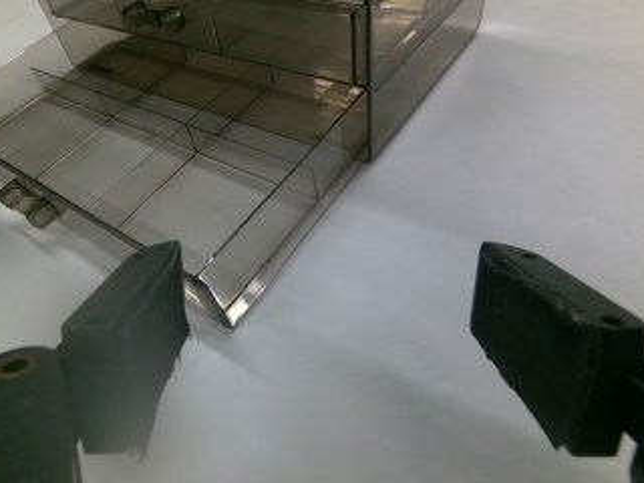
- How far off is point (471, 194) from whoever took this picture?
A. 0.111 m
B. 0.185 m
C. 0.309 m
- B.
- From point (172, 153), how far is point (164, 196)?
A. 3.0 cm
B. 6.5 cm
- A.
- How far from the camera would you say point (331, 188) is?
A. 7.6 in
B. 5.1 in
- A.
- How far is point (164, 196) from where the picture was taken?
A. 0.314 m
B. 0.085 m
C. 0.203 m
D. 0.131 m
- C.
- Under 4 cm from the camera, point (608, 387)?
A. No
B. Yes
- A.
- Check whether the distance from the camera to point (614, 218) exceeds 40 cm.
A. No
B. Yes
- A.
